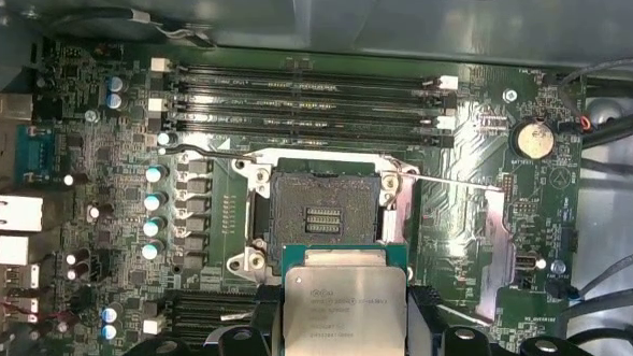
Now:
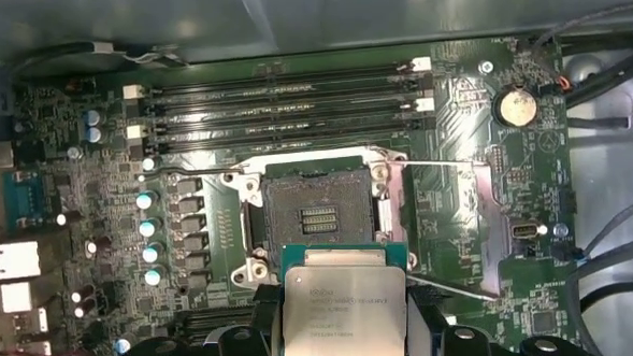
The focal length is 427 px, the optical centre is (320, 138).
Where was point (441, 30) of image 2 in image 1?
[472, 52]
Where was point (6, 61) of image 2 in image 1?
[44, 15]
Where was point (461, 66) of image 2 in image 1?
[486, 90]
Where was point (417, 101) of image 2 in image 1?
[438, 118]
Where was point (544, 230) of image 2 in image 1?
[542, 265]
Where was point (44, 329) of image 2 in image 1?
[34, 286]
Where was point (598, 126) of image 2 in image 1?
[609, 170]
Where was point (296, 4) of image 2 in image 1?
[344, 4]
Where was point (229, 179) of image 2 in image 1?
[240, 166]
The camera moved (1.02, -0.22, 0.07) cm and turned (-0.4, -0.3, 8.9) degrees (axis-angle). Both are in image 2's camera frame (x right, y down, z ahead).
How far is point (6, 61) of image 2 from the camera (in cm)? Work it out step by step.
Same point in image 1: (44, 15)
Lens distortion: small
Corrected for the turn = (44, 15) rotated by (0.4, 0.3, -8.9) degrees = (31, 56)
Shift in x = 31 - 6 = 25 px
Pixels from centre = 31 - 320 = -289 px
Depth = (focal length * move right - pixels from centre * move ahead) / shift = (427 * 1.02 - (-289) * 0.07) / 25 = (435.54 - (-20.23)) / 25 = 455.77 / 25 = 18.2 cm
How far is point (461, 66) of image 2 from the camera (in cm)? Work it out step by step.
Same point in image 1: (486, 90)
Lens distortion: small
Corrected for the turn = (486, 90) rotated by (0.4, 0.3, -8.9) degrees = (479, 62)
Shift in x = 479 - 461 = 18 px
Pixels from centre = 479 - 320 = 159 px
Depth = (focal length * move right - pixels from centre * move ahead) / shift = (427 * 1.02 - 159 * 0.07) / 18 = (435.54 - 11.13) / 18 = 424.41 / 18 = 23.6 cm
